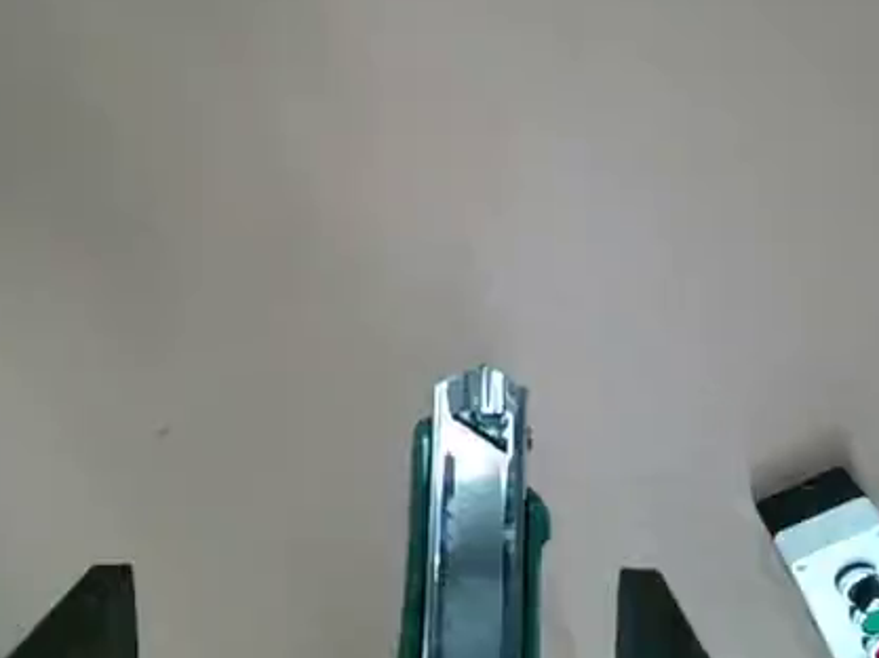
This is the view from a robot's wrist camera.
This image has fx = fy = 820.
gripper advance needed to reach the knife (millimeters): 31
the knife lateral displacement from the gripper axis (millimeters; positive means right): +19
